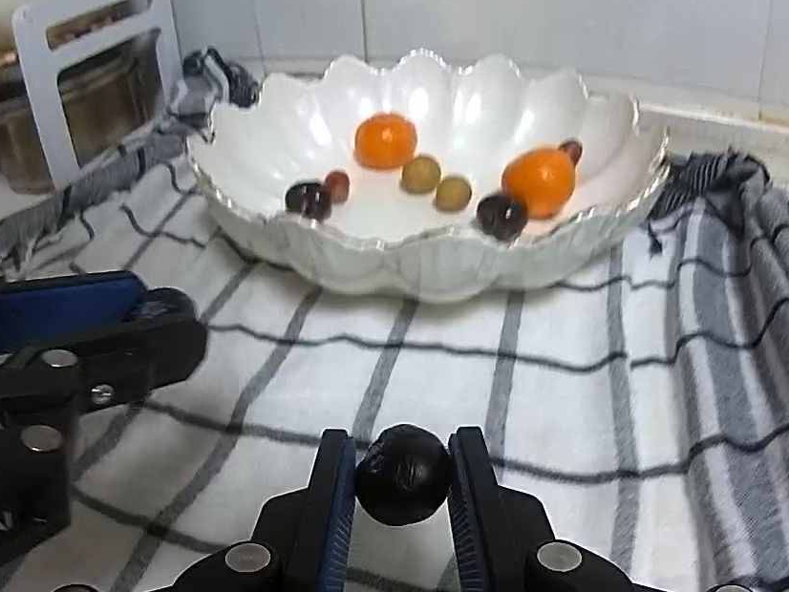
Question: Up or down in the image: which way must the white scalloped ceramic bowl at 484,114 move to reach the small dark round berry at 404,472?
Answer: down

Question: The white scalloped ceramic bowl at 484,114 is the target. Does the small dark round berry need to go farther from the camera or closer to it to reach it? Answer with one word.
Answer: farther

Question: Is the small dark round berry narrower than 0.008 metres or not?
Answer: no

